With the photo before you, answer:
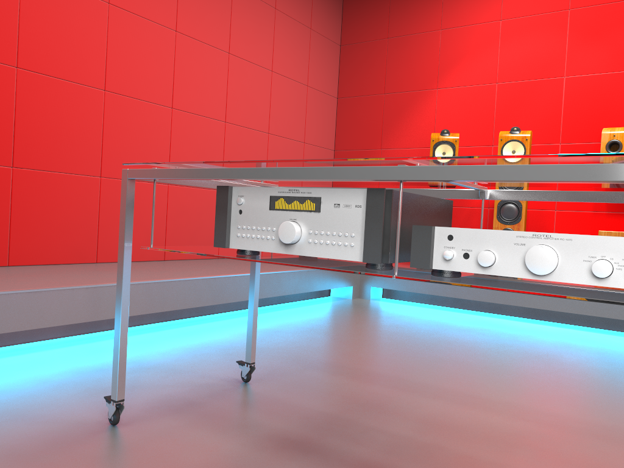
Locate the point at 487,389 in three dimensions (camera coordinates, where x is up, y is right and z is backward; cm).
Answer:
(-56, 63, -195)

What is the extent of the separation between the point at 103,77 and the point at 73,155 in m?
0.50

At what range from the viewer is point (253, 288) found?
1.82 m

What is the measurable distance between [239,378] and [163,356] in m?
0.41

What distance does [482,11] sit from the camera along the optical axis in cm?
439

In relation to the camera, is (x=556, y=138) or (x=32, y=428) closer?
(x=32, y=428)

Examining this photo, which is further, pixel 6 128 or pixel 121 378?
pixel 6 128

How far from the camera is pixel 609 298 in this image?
80 centimetres

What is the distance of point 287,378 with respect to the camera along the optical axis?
1.93 m

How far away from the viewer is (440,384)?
6.46 ft

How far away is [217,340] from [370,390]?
880 millimetres

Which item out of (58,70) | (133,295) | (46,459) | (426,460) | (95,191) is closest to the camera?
(46,459)

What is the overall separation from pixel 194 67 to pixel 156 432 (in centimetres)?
283

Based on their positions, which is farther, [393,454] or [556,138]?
[556,138]

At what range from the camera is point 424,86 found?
4.67m

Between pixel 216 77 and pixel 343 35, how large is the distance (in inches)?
71.0

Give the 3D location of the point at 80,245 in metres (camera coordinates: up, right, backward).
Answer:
(-0.07, -1.31, -3.05)

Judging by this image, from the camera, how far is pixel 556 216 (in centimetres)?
406

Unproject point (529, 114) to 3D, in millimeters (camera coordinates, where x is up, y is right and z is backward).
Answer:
(926, 1684, -4177)

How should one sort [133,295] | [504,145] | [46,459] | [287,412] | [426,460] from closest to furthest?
[46,459] < [426,460] < [287,412] < [133,295] < [504,145]

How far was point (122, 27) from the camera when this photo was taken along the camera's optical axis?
3189 mm

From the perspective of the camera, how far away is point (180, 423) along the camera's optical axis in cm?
146

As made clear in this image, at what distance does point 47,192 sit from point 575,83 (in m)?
3.65
